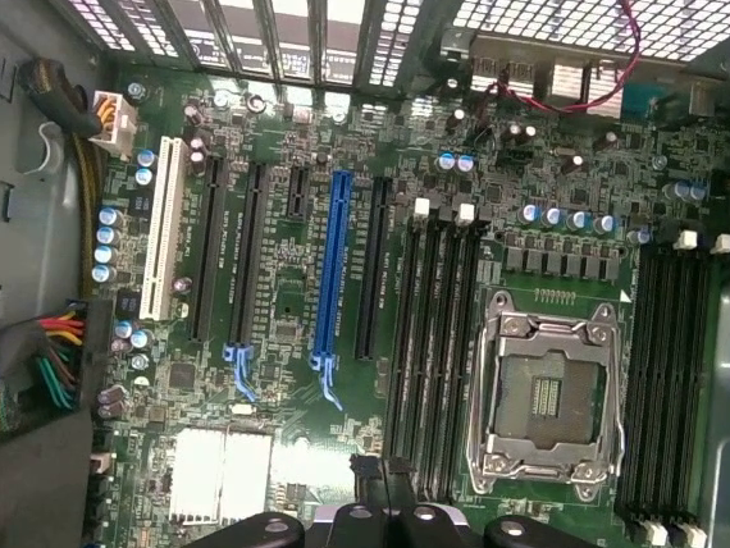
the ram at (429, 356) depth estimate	25.3 centimetres
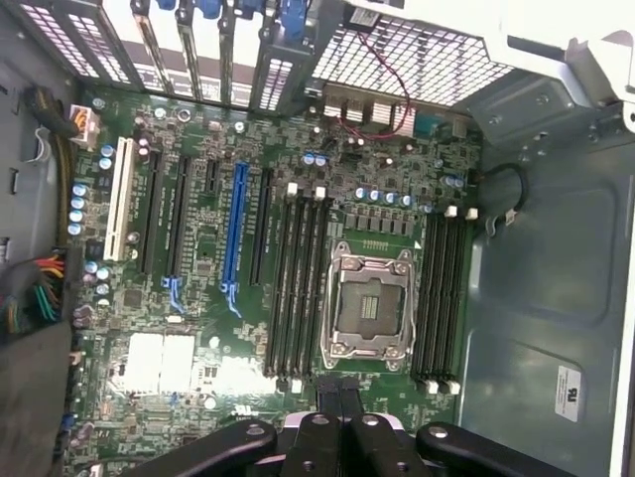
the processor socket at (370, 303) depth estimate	32.3 centimetres
